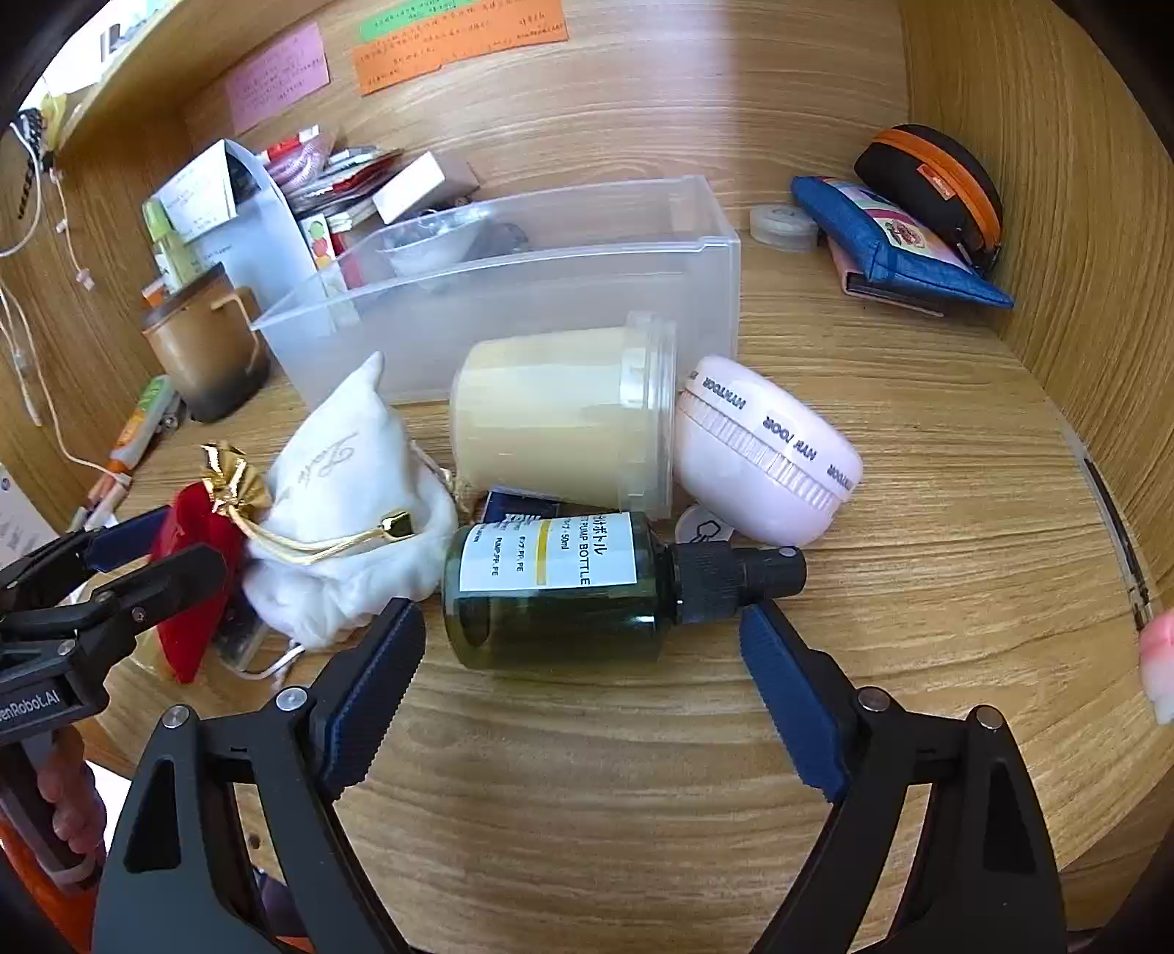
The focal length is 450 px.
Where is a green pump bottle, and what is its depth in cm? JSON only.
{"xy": [564, 591], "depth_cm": 10.1}
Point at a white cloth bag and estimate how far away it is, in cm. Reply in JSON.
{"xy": [348, 468], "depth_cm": 14.0}
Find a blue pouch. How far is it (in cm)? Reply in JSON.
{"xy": [890, 246], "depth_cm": 19.5}
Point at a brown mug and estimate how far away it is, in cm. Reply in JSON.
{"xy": [205, 376], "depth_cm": 25.7}
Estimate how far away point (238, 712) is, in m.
0.122
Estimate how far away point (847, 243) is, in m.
0.232
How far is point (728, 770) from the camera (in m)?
0.098
